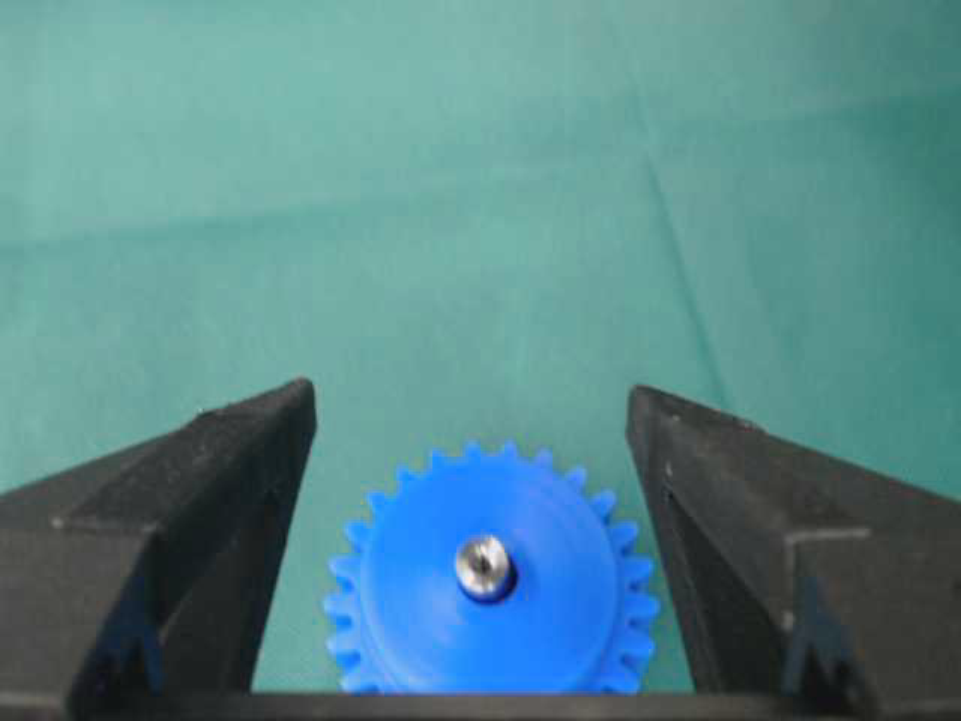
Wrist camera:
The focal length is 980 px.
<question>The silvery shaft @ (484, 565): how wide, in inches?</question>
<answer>0.5in.</answer>
